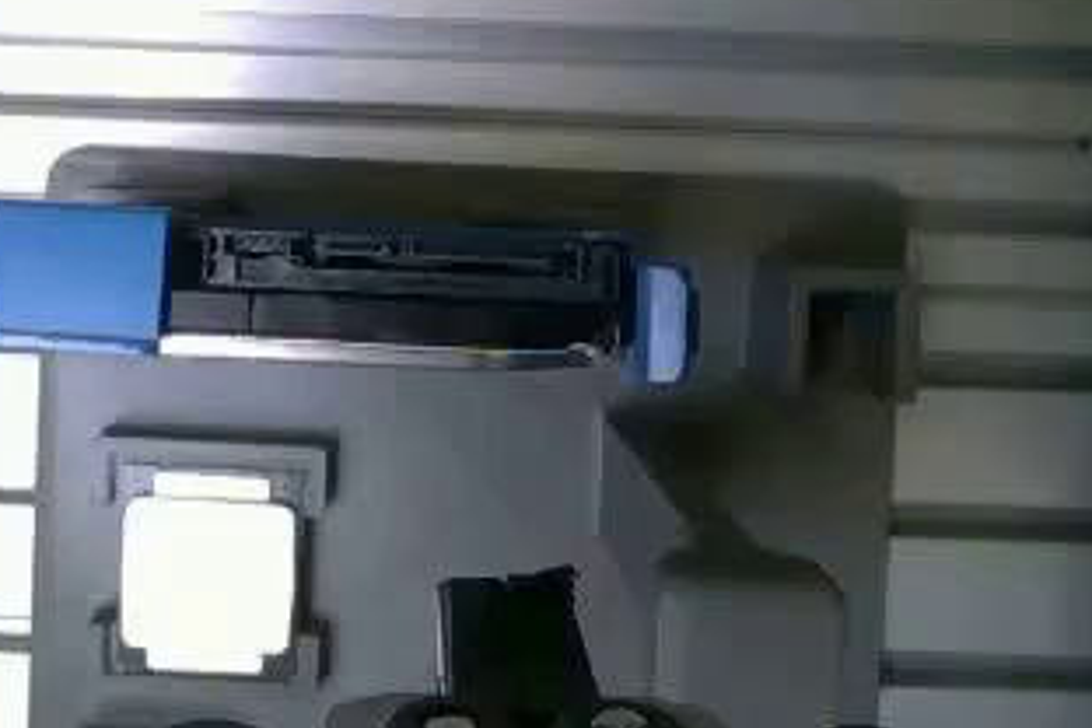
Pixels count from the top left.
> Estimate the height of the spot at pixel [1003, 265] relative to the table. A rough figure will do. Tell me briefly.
Measured up from the table, the spot at pixel [1003, 265] is at 0 inches.
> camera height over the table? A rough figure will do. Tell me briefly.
The lens's height over the table is 14 inches.
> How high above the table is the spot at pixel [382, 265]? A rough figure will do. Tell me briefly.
The spot at pixel [382, 265] is 6 inches above the table.
